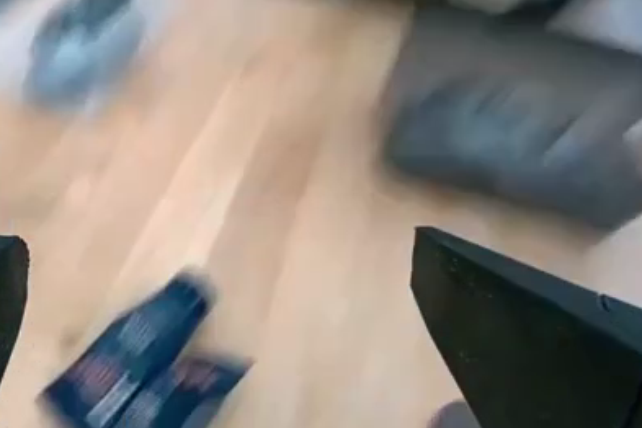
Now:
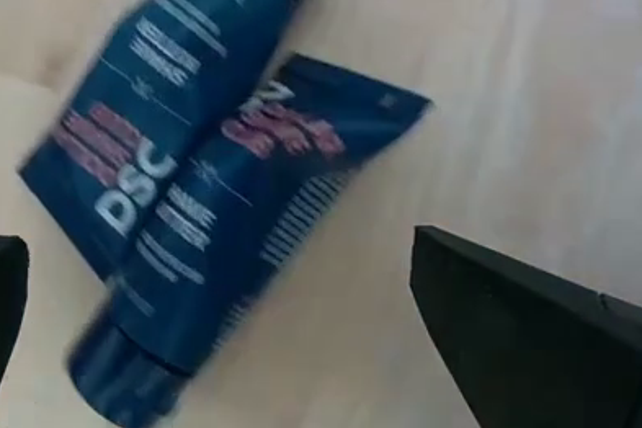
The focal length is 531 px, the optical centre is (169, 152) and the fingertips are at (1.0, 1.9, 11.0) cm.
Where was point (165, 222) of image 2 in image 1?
[128, 418]
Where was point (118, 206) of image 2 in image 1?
[102, 412]
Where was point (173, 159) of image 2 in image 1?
[138, 382]
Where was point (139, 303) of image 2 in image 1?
out of view
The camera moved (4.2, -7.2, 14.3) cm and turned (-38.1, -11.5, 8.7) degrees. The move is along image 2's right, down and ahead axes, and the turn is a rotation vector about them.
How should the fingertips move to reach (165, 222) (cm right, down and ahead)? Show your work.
Match in image 1: (128, 418)
Lens distortion: small
Corrected for the turn = (128, 418) rotated by (38.1, 11.5, -8.7) degrees = (249, 40)
Parallax in y = 40 - 222 = -182 px
Pixels from centre = 40 - 152 = -112 px
Depth = (focal length * move down - pixels from centre * move ahead) / parallax = (531 * (-7.2) - (-112) * 14.3) / (-182) = (-3823.2 - (-1601.6)) / (-182) = -2221.6 / (-182) = 12.2 cm
Right of the camera = (x - centre x) * depth / focal length = (165 - 169) * 12.2 / 531 = -0.1 cm
Down from the camera = (y - centre y) * depth / focal length = (222 - 152) * 12.2 / 531 = 1.6 cm
From the fingertips = (right, down, depth) - fingertips = (-0.1, 1.6, 12.2) - (1.0, 1.9, 11.0) = (-1.1, -0.3, 1.2) cm
Between the fingers? maybe
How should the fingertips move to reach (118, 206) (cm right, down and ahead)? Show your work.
Match in image 1: (102, 412)
Lens distortion: small
Corrected for the turn = (102, 412) rotated by (38.1, 11.5, -8.7) degrees = (224, 38)
Parallax in y = 38 - 206 = -168 px
Pixels from centre = 38 - 152 = -114 px
Depth = (focal length * move down - pixels from centre * move ahead) / parallax = (531 * (-7.2) - (-114) * 14.3) / (-168) = (-3823.2 - (-1630.2)) / (-168) = -2193 / (-168) = 13.1 cm
Right of the camera = (x - centre x) * depth / focal length = (118 - 169) * 13.1 / 531 = -1.3 cm
Down from the camera = (y - centre y) * depth / focal length = (206 - 152) * 13.1 / 531 = 1.3 cm
From the fingertips = (right, down, depth) - fingertips = (-1.3, 1.3, 13.1) - (1.0, 1.9, 11.0) = (-2.3, -0.6, 2.1) cm
Between the fingers? no
